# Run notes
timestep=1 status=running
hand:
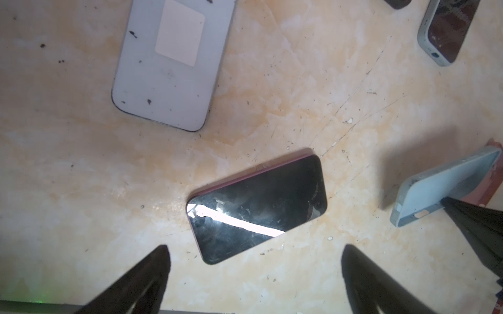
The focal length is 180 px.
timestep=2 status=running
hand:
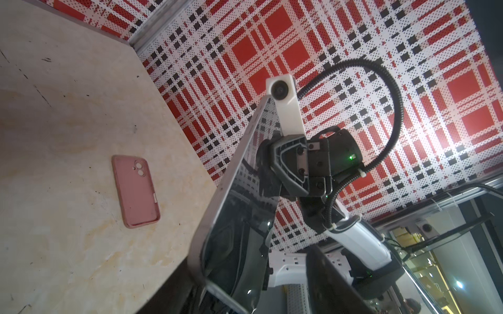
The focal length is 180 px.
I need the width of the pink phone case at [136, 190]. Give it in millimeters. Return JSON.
{"estimate_mm": 75}
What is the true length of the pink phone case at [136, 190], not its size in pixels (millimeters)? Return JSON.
{"estimate_mm": 153}
